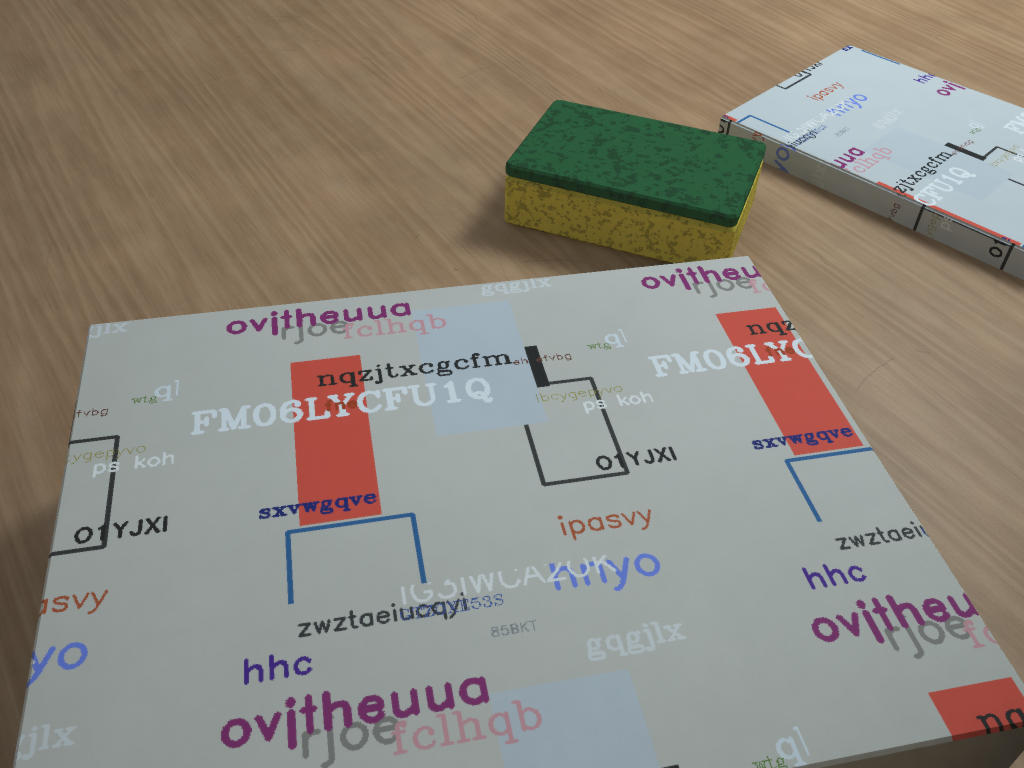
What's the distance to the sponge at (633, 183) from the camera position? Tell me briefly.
Roughly 40.0 centimetres from the viewpoint.
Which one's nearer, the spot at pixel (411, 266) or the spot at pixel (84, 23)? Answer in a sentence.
The spot at pixel (411, 266) is closer to the camera.
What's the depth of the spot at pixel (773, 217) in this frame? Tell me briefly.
44.0 centimetres, roughly.
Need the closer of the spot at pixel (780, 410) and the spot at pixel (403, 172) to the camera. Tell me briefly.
the spot at pixel (780, 410)
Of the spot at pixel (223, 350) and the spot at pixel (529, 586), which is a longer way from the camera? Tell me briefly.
Probably the spot at pixel (223, 350).
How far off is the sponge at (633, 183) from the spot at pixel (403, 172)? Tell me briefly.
Roughly 12.0 centimetres.
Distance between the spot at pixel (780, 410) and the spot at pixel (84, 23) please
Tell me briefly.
About 50.4 centimetres, straight-line.
